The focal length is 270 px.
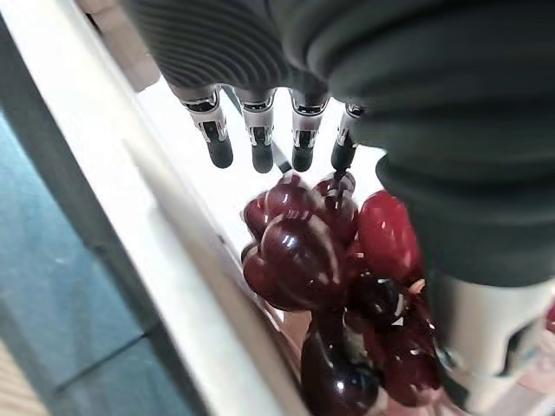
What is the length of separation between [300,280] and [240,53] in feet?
0.24

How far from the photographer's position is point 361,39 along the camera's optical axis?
47mm

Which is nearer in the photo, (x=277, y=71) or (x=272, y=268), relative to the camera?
(x=277, y=71)

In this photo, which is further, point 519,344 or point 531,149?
point 519,344

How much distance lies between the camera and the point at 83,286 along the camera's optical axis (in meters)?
0.08

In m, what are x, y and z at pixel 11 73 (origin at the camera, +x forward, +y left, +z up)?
(0.084, 0.085, 0.048)

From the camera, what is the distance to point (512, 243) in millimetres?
55

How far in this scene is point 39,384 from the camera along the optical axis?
6.4 cm

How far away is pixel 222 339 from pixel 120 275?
3.6 centimetres

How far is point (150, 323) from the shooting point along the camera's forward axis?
3.20 inches

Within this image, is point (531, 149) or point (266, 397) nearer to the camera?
point (531, 149)

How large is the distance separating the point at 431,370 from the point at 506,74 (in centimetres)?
9.2

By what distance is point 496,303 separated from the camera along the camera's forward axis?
0.06m

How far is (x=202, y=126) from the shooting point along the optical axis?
130 mm

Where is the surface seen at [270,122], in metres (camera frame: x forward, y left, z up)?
(0.145, 0.007, 0.055)

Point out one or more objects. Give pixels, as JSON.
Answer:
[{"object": "red grapes", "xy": [299, 251]}]

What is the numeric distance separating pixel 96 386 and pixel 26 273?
0.04 m

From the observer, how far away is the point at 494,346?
0.237 ft
